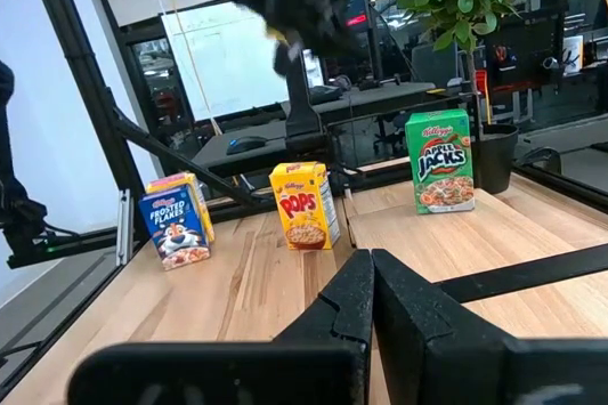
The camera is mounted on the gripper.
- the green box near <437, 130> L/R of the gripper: right
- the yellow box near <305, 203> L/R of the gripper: left
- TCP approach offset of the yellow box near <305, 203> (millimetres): 406
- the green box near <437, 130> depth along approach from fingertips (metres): 0.353
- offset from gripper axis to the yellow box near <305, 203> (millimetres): left: 66, then down: 138
